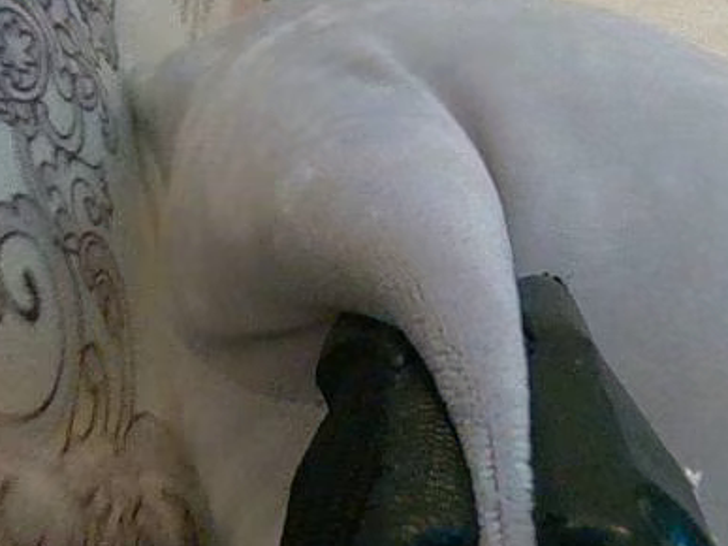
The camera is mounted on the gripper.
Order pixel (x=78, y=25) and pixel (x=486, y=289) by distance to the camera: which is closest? pixel (x=486, y=289)
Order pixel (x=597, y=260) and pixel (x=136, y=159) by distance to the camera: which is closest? pixel (x=597, y=260)
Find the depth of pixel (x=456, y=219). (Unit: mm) 76 mm
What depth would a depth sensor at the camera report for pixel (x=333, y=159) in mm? 92 mm
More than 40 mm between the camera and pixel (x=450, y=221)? yep
